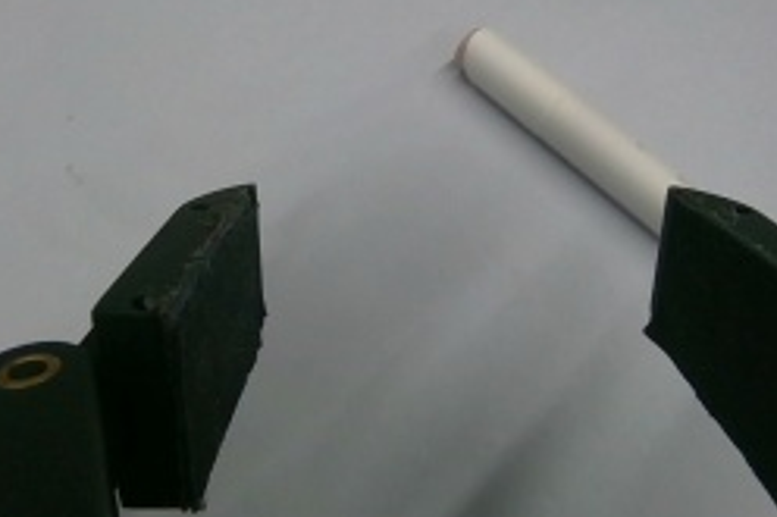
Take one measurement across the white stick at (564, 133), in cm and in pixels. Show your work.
Physical span ≈ 1.3 cm
Opposite edges: (552, 149), (588, 105)
Span in pixels = √((588 − 552)² + (149 − 105)²) = 57 px
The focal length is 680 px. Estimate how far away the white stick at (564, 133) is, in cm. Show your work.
Distance = focal length × physical span / span in pixels = 680 × 1.3 / 57 = 15.5 cm
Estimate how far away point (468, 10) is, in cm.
18.5
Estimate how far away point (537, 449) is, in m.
0.13
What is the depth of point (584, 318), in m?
0.14
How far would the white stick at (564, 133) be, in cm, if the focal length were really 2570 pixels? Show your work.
Distance = focal length × physical span / span in pixels = 2570 × 1.3 / 57 = 58.6 cm
